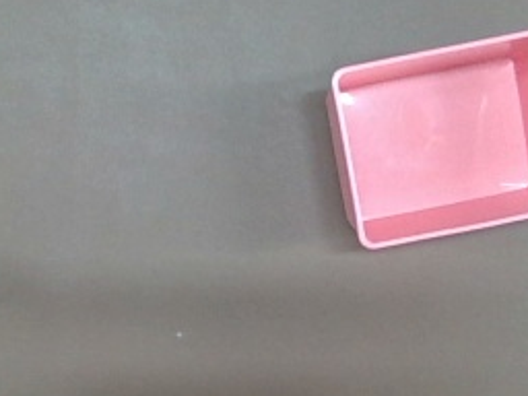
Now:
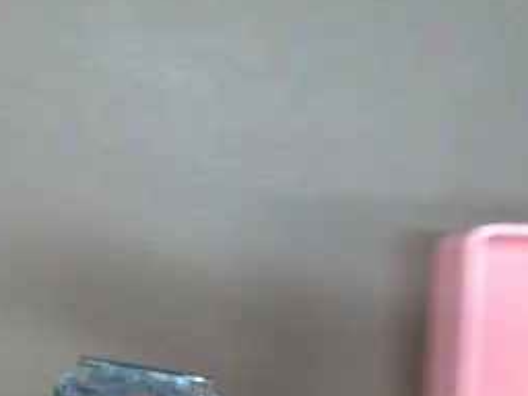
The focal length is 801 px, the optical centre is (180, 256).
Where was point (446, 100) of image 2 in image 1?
[310, 1]
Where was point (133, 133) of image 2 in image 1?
[111, 69]
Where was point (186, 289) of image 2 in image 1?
[169, 164]
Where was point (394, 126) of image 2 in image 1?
[280, 26]
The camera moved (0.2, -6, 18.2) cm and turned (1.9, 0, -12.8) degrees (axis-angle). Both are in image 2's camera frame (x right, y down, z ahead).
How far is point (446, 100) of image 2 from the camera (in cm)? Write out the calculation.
Same point in image 1: (310, 1)
Lens distortion: small
With the camera's turn undone = (310, 1) rotated by (-1.9, 0, 12.8) degrees = (359, 64)
Shift in x = 359 − 446 = -87 px
Pixels from centre = 359 − 180 = 179 px
Depth = (focal length × move right − pixels from centre × move ahead) ÷ shift = (801 × 0.2 − 179 × 18.2) ÷ (-87) = (160.2 − 3257.8) ÷ (-87) = -3097.6 ÷ (-87) = 35.6 cm
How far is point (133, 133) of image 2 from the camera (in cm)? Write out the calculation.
Same point in image 1: (111, 69)
Lens distortion: small
With the camera's turn undone = (111, 69) rotated by (-1.9, 0, 12.8) degrees = (151, 86)
Shift in y = 86 − 133 = -47 px
Pixels from centre = 86 − 256 = -170 px
Depth = (focal length × move down − pixels from centre × move ahead) ÷ shift = (801 × (-6) − (-170) × 18.2) ÷ (-47) = (-4806 − (-3094)) ÷ (-47) = -1712 ÷ (-47) = 36.4 cm
